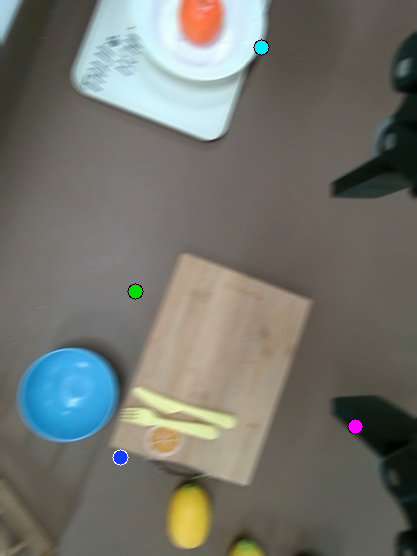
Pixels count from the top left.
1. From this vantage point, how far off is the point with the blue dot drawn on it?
54.3 centimetres from the camera.
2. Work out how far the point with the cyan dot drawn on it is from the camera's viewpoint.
That's 59.7 centimetres.
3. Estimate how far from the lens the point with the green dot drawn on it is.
Looks like 55.6 centimetres.
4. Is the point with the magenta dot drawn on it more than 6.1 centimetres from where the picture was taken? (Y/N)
Y
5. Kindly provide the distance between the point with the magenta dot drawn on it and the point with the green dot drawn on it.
I'd say 46.6 centimetres.
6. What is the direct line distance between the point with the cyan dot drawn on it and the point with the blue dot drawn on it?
Estimated: 74.4 centimetres.
